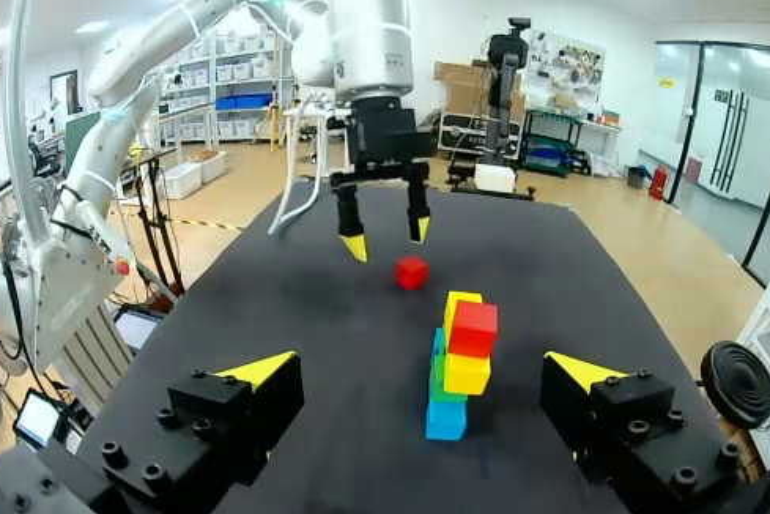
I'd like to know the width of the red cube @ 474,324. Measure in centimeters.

3.0

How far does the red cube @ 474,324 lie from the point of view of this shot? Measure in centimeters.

22.2

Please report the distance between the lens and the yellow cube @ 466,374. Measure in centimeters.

22.6

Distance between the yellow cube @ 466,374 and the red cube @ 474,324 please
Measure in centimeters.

4.0

